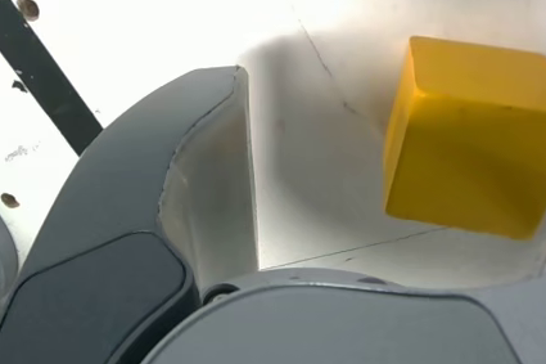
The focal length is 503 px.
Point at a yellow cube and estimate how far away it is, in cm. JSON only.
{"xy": [482, 136], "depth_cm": 12.4}
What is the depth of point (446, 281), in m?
0.20
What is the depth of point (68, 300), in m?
0.07
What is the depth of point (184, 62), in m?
0.18
